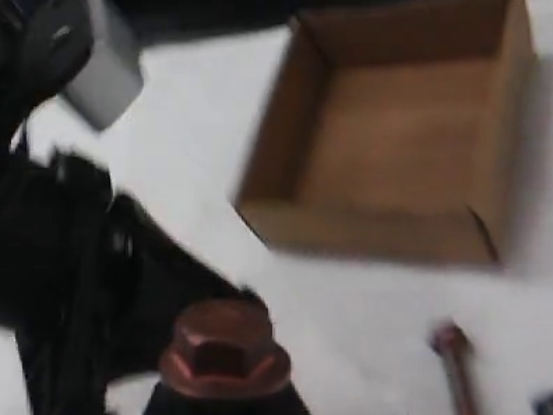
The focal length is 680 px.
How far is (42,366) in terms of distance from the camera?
24.1 cm

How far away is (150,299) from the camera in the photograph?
255 mm

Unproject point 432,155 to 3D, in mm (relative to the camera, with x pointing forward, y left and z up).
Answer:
(419, -92, 31)

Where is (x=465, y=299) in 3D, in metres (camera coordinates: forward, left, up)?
(0.364, -0.097, -0.048)

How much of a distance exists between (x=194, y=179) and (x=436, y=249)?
0.617 ft

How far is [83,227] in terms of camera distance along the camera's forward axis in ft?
0.830

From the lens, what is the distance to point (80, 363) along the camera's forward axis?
9.03 inches

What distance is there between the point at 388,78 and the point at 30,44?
11.08 inches

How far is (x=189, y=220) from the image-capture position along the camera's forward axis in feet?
1.543

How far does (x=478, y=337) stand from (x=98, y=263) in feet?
0.652

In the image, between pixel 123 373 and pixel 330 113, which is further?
pixel 330 113

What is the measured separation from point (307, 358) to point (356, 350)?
0.028 m

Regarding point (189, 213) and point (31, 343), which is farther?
point (189, 213)

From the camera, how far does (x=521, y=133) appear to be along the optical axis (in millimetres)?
402

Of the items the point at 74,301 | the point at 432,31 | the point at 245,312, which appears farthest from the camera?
the point at 432,31

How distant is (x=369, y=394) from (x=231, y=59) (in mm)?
294

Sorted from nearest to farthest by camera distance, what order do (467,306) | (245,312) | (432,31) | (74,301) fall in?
(245,312)
(74,301)
(467,306)
(432,31)

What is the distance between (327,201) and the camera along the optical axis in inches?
16.96

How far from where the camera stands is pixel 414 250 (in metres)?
0.383

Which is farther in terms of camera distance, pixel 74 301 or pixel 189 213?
pixel 189 213

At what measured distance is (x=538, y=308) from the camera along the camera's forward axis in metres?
0.348

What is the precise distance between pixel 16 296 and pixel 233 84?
31.5cm

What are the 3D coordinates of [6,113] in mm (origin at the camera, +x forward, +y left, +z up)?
(236, 95, 33)
